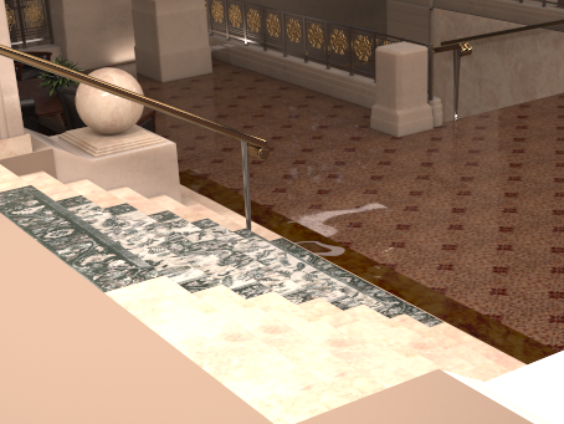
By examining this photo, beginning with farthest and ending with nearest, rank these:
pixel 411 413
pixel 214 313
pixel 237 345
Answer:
1. pixel 214 313
2. pixel 237 345
3. pixel 411 413

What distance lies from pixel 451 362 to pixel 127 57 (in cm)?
985

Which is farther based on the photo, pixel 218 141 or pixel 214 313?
pixel 218 141

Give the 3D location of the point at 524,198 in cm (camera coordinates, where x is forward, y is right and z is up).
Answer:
(901, 199, 10)

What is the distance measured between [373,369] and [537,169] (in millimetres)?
5175

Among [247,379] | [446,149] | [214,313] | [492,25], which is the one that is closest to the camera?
[247,379]

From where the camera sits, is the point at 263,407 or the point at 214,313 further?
the point at 214,313

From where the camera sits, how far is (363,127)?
36.7 ft

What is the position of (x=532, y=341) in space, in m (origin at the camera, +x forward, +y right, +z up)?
(6.65, 1.53, -0.79)

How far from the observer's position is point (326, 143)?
35.1 feet

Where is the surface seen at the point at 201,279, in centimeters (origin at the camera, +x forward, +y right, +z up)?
(570, -42, -35)

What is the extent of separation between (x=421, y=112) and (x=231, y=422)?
7206 mm

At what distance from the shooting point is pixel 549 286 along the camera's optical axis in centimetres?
738

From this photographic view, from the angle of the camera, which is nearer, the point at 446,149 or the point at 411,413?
the point at 411,413

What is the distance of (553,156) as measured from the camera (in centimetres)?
1001

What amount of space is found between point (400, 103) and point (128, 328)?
6346 mm

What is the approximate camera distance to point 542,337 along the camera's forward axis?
6687mm

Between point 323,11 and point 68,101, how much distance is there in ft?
52.0

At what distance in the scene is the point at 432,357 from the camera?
557 centimetres

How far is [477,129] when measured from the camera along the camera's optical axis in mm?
10897

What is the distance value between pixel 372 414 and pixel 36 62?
11.8 feet

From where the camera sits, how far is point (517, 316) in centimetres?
698

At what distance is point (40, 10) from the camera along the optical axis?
1454cm
